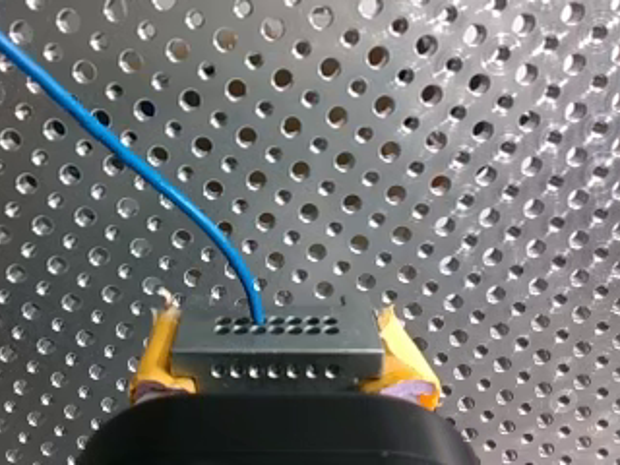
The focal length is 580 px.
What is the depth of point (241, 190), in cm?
26.3
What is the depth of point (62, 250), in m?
0.273
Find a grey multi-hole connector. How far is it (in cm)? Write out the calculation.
Pixel: (314, 351)
Endpoints: (173, 350), (382, 347)
Size in pixels = sqrt((382 - 173)^2 + (350 - 347)^2) = 209 px
Physical size: about 4.0 cm
Distance from the camera = focal length * physical size / size in pixels = 580 * 4.0 / 209 = 11.1 cm
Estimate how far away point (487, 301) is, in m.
0.284
